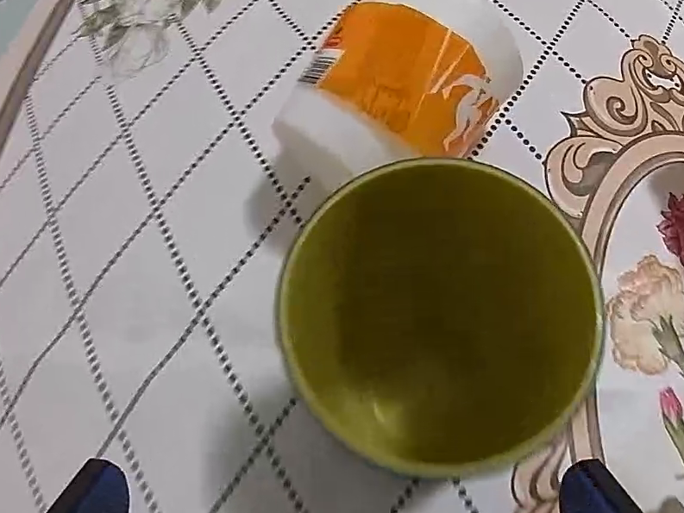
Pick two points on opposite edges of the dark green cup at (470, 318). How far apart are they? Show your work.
Real span: about 7.0 cm
Endpoints: (277, 318), (602, 318)
Span in the image = 602 - 277 = 325 px
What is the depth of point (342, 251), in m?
0.132
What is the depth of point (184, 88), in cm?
27.6
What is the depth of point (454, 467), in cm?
9.8
